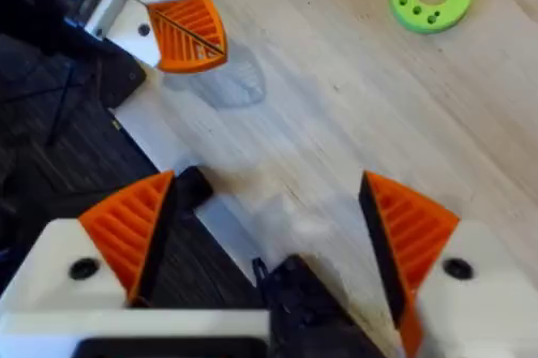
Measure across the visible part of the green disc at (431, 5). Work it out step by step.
True size ~ 8.3 cm
Edges: (391, 5), (468, 5)
Size in pixels = 468 - 391 = 77 px
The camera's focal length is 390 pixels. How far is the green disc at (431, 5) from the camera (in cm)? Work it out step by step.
Distance from the camera = focal length * true size / size in pixels = 390 * 8.3 / 77 = 42.0 cm
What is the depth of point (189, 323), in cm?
12.9
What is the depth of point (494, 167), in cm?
44.9
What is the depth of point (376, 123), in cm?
46.9
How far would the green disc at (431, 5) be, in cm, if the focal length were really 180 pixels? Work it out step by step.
Distance from the camera = focal length * true size / size in pixels = 180 * 8.3 / 77 = 19.4 cm
